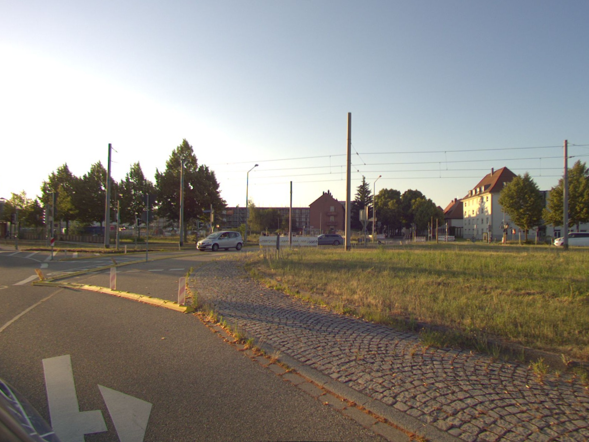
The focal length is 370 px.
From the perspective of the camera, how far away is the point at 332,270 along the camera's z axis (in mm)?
10617

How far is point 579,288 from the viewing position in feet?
20.9

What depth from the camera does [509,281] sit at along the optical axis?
7590mm

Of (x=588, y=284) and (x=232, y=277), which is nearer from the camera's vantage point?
(x=588, y=284)

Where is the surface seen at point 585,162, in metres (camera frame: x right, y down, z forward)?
(42.58, -8.30, 52.12)

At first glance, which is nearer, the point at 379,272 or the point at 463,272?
the point at 463,272

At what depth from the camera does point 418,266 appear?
1045 cm

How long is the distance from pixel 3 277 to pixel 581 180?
63.5 m

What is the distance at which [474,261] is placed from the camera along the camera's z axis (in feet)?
38.3

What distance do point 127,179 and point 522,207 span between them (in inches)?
2661

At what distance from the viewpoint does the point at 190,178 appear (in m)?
54.1

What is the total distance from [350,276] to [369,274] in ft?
1.53

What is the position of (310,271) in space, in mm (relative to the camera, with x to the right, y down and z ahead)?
(477, 1414, 10628)

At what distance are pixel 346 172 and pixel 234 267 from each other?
11.7m

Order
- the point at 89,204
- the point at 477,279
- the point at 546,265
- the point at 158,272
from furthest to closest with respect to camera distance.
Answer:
the point at 89,204
the point at 158,272
the point at 546,265
the point at 477,279

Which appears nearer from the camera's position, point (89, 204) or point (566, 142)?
point (566, 142)

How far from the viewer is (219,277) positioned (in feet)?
35.2

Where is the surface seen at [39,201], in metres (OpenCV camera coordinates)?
(-46.10, -3.47, 68.33)

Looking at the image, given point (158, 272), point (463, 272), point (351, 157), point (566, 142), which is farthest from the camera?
point (566, 142)

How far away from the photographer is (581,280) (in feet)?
24.1

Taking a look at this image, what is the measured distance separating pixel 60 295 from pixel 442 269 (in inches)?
367

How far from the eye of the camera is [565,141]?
94.4 ft

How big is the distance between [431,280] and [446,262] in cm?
419
